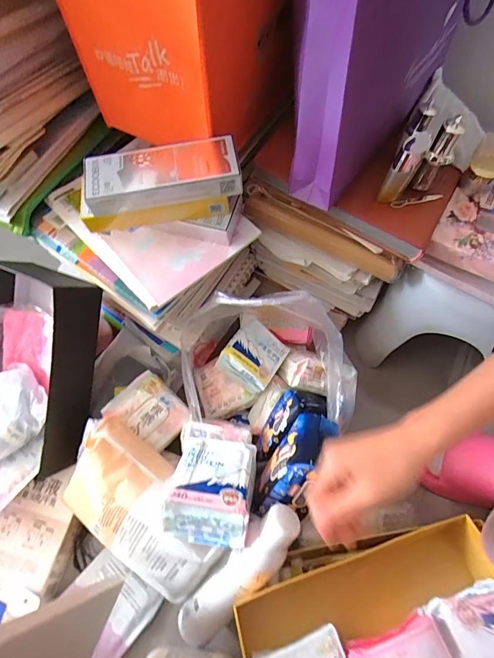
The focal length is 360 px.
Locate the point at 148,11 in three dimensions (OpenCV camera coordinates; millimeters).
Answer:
(-101, -328, 374)

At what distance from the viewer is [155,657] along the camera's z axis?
48.6 centimetres

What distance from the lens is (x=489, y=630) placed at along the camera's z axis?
364 millimetres

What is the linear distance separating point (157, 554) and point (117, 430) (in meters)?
0.165

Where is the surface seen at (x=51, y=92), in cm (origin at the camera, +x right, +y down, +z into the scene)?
(-26.9, -32.5, 49.9)

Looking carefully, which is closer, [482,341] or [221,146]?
[221,146]

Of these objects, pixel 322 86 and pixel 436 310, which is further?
pixel 436 310

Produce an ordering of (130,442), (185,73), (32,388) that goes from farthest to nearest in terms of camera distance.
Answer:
1. (32,388)
2. (130,442)
3. (185,73)

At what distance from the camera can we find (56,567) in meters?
0.539

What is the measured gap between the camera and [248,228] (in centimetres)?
50.9

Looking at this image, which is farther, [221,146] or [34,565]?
[34,565]

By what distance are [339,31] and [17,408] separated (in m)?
0.599

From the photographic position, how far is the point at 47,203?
1.795 ft

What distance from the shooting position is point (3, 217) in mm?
517

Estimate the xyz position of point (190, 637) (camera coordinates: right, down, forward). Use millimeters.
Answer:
(-75, 413, 485)

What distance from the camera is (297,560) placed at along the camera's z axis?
0.516 metres

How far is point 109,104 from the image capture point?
51.2cm

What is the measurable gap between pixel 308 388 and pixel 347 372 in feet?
0.234

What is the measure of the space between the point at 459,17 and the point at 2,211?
601 millimetres

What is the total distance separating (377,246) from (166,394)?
0.377m

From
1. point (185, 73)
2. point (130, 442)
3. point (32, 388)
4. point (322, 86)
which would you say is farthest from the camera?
point (32, 388)

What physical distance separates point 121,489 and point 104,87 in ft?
1.749

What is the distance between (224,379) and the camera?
0.626 m
